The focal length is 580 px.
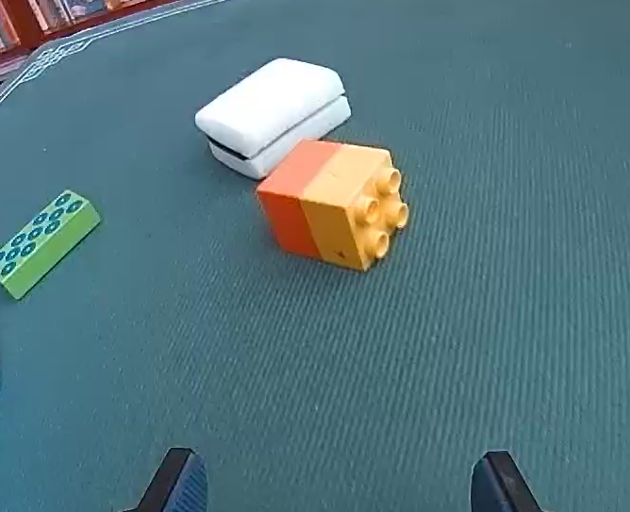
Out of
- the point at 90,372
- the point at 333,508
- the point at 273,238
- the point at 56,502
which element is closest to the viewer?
the point at 333,508

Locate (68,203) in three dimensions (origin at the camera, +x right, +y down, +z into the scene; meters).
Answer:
(-0.126, -0.029, 0.279)

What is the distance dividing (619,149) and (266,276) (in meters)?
0.154

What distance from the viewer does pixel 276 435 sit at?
16.8cm

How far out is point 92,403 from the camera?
198 mm

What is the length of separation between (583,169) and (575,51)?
0.108 m

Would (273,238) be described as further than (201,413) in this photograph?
Yes

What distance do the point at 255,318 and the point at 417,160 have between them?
3.88 inches

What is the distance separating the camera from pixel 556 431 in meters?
0.143

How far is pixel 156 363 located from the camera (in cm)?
20.3

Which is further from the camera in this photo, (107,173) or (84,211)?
(107,173)

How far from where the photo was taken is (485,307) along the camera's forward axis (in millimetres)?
180

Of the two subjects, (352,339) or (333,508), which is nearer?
(333,508)

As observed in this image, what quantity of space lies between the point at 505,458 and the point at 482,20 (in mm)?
301

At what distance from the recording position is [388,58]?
32.0 centimetres

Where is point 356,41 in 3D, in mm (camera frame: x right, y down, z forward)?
(25, -136, 349)

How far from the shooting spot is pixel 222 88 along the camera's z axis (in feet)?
1.156

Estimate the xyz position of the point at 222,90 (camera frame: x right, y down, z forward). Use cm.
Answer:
(-5.8, -10.4, 35.0)

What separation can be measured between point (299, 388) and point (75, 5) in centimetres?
172.5

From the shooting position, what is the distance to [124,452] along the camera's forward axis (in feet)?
0.585

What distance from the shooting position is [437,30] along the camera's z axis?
0.333 metres

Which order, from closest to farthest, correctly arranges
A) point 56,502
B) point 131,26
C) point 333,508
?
point 333,508
point 56,502
point 131,26
